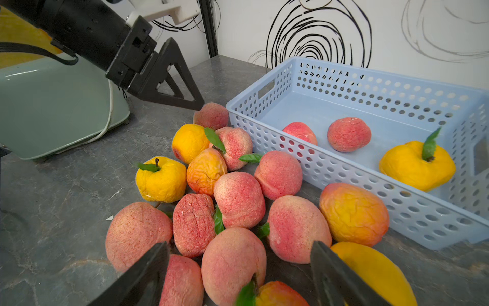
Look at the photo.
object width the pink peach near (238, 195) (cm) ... 5
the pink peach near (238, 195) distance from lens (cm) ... 20
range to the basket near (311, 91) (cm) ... 43
